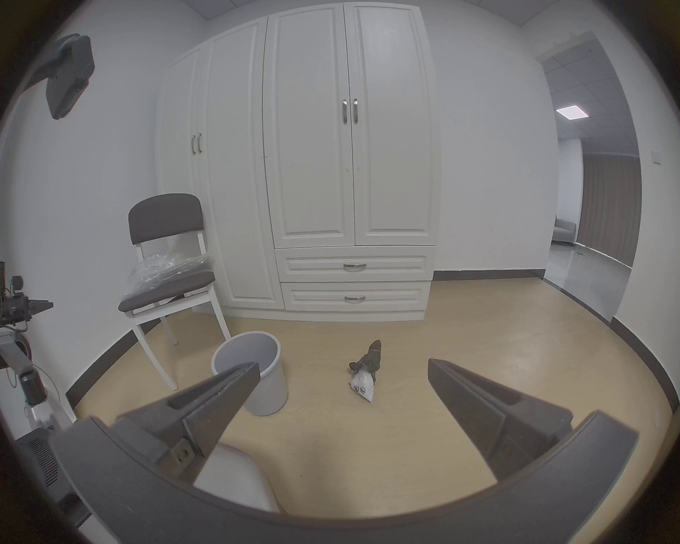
<question>Which of the spot at pixel (461, 284) and the spot at pixel (345, 367) is the camera farther from? Tell me briefly.</question>
<answer>The spot at pixel (461, 284).</answer>
<question>Measure the spot at pixel (314, 434) to the spot at pixel (339, 420), straight line. Tell me briefly.</question>
<answer>I'd say 9.6 cm.</answer>
<question>Which of the spot at pixel (387, 173) or the spot at pixel (314, 434) is the shorter distance from the camera? Tell me briefly.</question>
<answer>Going with the spot at pixel (314, 434).</answer>
<question>I want to know how far the spot at pixel (430, 119) is from the camera. Tell me briefly.</question>
<answer>It's 60.4 cm away.</answer>
<question>If I'm looking through this camera, how far away is the spot at pixel (414, 426)? Tell me briefly.</question>
<answer>46.7 cm or so.</answer>
<question>Range to the spot at pixel (339, 420)? Tell me briefly.</question>
<answer>51.7 cm or so.</answer>
